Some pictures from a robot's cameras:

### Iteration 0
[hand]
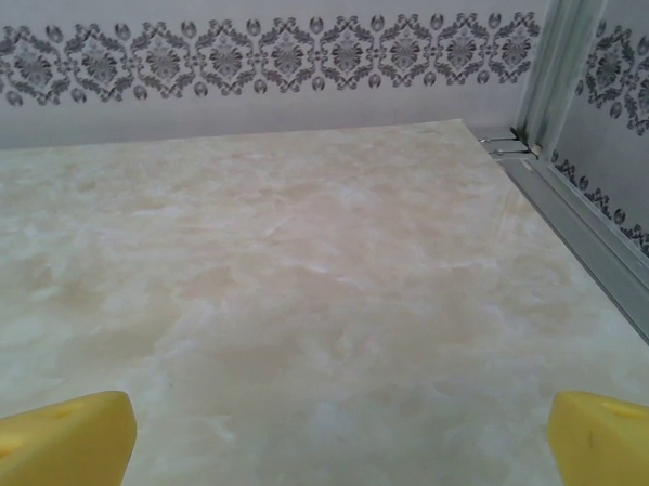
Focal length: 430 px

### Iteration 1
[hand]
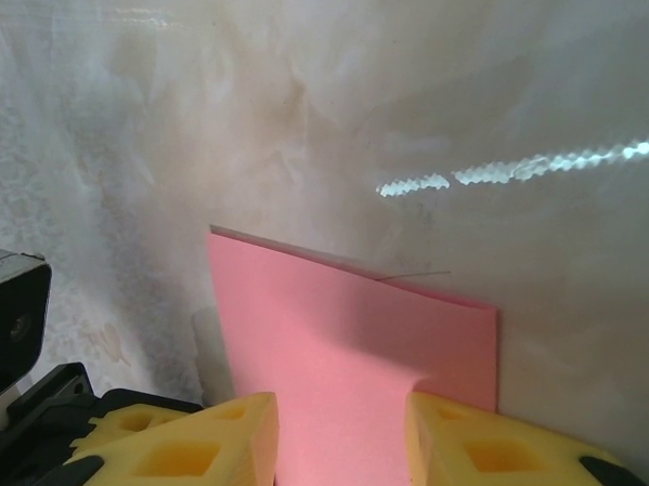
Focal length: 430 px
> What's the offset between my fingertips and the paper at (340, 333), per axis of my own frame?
0.1 centimetres to the left, 1.1 centimetres up, 1.3 centimetres forward.
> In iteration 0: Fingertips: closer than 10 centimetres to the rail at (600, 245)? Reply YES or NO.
NO.
